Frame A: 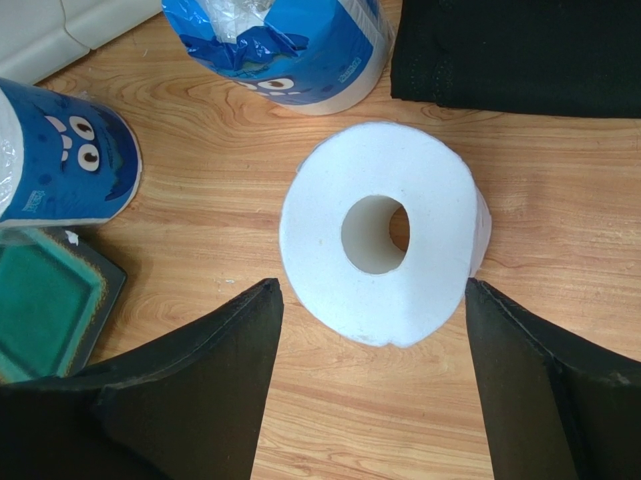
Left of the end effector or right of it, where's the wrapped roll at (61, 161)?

Left.

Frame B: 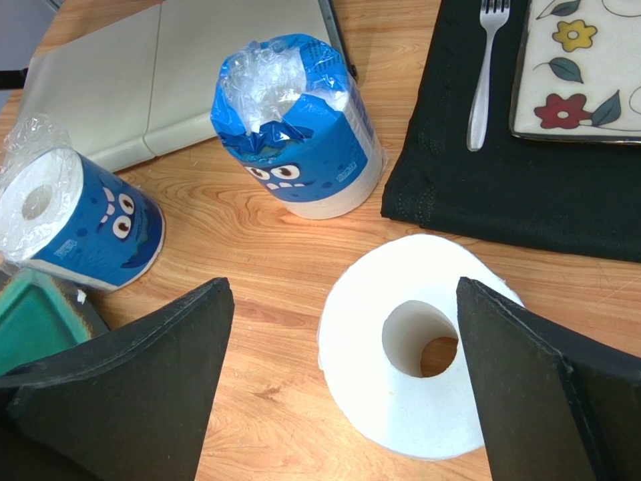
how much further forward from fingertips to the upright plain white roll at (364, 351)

1.5cm.

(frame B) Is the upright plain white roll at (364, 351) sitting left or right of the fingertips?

Right.

